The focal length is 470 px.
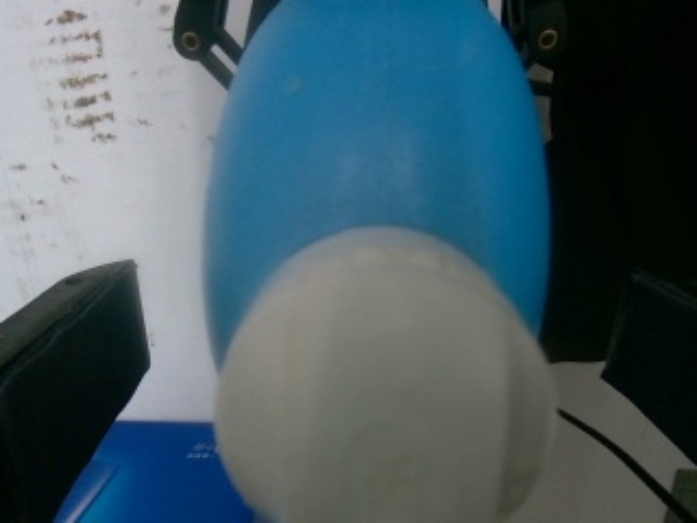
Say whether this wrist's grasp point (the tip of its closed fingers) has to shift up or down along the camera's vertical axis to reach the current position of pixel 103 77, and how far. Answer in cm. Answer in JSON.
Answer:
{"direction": "up", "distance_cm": 11.5}

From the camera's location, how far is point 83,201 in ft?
0.95

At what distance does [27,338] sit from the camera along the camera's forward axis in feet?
0.25

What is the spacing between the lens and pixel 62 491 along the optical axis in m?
0.08

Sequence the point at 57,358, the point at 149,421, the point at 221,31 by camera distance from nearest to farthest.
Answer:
1. the point at 57,358
2. the point at 221,31
3. the point at 149,421

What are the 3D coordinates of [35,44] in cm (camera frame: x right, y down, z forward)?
(-18.0, -12.5, 26.3)

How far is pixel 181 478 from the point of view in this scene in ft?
0.92

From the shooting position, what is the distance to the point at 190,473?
0.934 ft

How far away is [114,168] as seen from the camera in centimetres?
28.4

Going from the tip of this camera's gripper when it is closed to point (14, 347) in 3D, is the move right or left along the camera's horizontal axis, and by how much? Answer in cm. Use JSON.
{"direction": "left", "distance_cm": 5.8}

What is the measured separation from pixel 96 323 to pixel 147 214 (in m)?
0.22

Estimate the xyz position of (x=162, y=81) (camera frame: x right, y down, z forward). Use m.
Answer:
(-0.108, -0.104, 0.269)

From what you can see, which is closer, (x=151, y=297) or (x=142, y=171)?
(x=142, y=171)

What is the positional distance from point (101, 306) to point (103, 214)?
0.755 feet

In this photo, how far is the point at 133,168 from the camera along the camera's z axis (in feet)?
0.93

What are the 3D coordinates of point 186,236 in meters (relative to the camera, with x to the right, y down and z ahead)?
(-0.103, -0.016, 0.295)

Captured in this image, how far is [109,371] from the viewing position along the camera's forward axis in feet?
0.31

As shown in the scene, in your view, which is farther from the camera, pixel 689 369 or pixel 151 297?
pixel 151 297

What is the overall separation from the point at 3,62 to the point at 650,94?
45.2 centimetres

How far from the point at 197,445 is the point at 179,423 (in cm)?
3.2

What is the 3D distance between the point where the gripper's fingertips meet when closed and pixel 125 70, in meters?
0.24

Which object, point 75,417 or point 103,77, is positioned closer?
point 75,417

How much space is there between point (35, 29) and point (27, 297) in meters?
0.17

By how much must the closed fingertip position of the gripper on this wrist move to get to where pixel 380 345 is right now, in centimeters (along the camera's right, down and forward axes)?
(-0.2, 0.1, -6.3)

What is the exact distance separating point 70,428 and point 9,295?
0.947 feet

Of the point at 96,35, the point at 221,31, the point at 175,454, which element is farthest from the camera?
the point at 175,454

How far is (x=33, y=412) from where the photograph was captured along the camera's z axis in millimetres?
73
